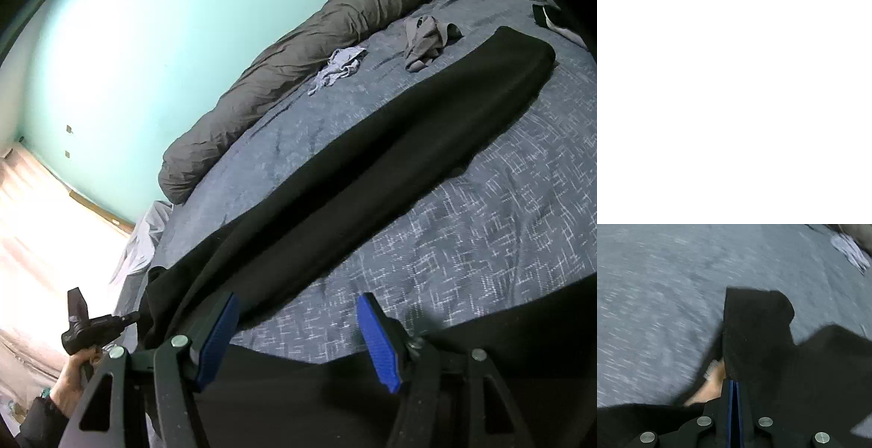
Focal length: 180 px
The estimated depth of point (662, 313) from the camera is 228 millimetres.
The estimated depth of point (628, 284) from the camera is 231 millimetres.
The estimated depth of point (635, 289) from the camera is 231 millimetres.
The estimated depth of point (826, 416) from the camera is 212 millimetres.
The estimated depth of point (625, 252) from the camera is 256 millimetres.
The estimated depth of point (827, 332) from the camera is 287 millimetres.
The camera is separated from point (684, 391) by 194 millimetres.
